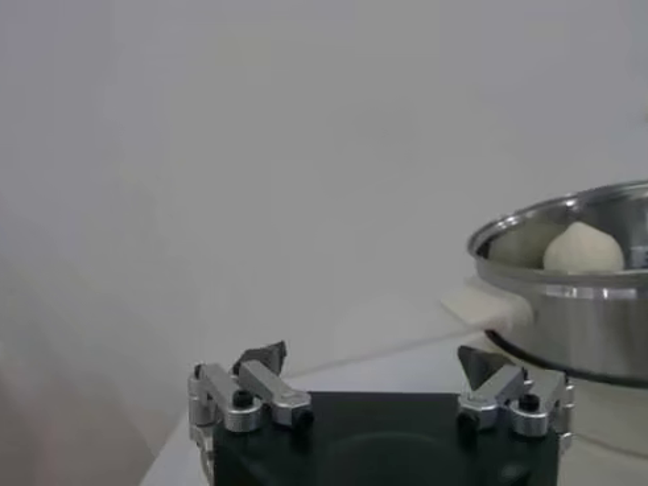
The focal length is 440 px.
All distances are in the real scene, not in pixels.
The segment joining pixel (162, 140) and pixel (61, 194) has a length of 180mm.
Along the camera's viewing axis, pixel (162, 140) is 655mm out.
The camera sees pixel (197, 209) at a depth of 674mm.
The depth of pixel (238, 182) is 661mm.
